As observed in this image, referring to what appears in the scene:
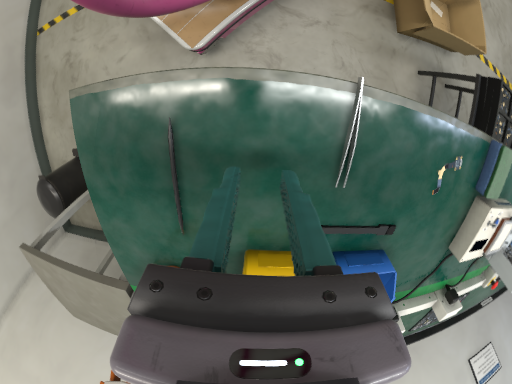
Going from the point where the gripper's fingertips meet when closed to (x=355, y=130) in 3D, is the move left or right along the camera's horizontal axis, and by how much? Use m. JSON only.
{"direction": "right", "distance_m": 0.096}

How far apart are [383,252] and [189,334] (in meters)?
0.314

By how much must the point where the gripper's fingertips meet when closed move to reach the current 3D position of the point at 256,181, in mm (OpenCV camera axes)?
(-3, 0, 55)

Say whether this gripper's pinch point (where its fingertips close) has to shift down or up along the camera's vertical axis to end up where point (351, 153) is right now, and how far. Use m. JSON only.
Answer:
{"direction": "up", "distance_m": 0.029}

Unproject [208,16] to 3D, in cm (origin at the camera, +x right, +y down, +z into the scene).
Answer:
(-16.5, -61.0, 53.1)

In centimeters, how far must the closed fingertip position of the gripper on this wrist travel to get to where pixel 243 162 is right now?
5.1

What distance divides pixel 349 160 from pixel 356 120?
0.043 metres

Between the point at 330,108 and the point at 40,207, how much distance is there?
1807 millimetres

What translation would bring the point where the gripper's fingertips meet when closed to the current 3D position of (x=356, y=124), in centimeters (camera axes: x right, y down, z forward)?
(9.6, -5.5, 1.5)

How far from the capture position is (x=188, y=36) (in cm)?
56.7

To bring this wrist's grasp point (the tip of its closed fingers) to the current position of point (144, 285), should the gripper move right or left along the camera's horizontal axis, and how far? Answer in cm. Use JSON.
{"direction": "left", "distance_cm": 3.8}

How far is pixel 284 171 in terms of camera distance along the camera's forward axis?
161mm

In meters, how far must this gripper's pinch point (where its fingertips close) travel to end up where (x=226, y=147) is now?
0.060

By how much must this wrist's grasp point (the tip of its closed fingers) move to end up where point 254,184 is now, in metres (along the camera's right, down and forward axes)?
(-0.005, 0.003, 0.057)

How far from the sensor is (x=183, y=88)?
17.5cm

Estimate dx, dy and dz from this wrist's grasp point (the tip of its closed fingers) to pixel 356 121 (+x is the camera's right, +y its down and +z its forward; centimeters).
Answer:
(9.6, -5.8, 1.5)

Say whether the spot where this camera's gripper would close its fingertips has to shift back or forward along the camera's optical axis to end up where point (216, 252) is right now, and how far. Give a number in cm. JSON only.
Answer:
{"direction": "back", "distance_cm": 8.5}

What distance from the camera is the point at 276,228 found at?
0.835 ft

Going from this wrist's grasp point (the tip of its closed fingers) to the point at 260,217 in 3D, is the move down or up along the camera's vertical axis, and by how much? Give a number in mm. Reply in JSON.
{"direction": "down", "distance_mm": 42}

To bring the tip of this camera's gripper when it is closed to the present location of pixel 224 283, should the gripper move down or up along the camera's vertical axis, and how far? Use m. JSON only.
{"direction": "down", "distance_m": 0.039}
